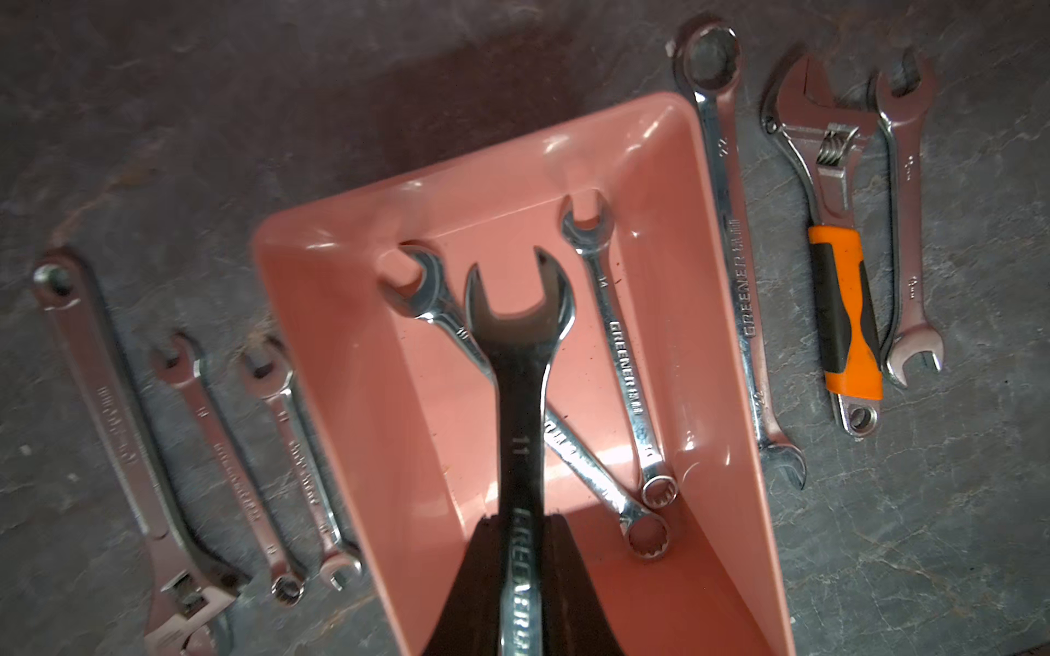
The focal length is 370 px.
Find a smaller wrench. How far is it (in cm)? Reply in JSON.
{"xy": [588, 240], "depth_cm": 20.5}
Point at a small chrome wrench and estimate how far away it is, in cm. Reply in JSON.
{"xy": [180, 372], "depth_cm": 21.5}
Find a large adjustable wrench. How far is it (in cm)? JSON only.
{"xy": [194, 584], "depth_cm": 22.3}
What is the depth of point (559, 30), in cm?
19.6
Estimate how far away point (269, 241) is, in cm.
12.6
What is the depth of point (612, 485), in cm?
22.6
